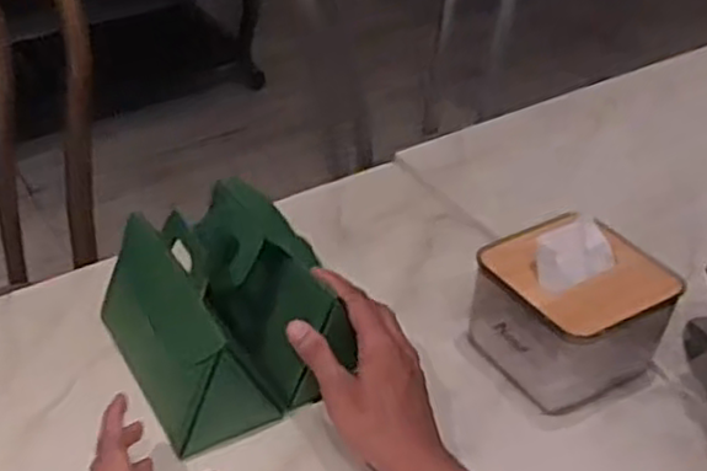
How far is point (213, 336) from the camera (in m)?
0.578
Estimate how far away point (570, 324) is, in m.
0.587
